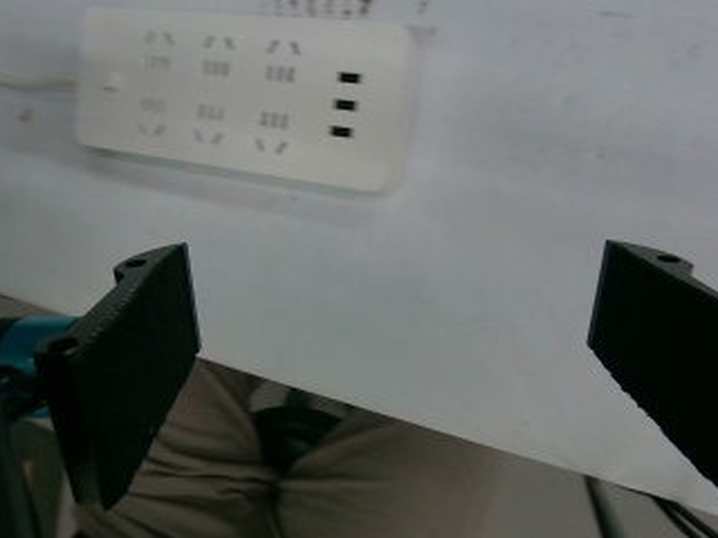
**The spot at pixel column 676, row 272 nearer to the lens than the spot at pixel column 456, row 263? Reply YES or NO.**
YES

**How far back from the lens is the spot at pixel column 434, row 427? I need it in cm. Number only.**
29.2

**does the spot at pixel column 546, row 218 exceed 30 cm in distance from the camera
Reply YES or NO.**
NO

**Estimate depth: the spot at pixel column 164, row 75. I need it in cm. Number only.**
28.9

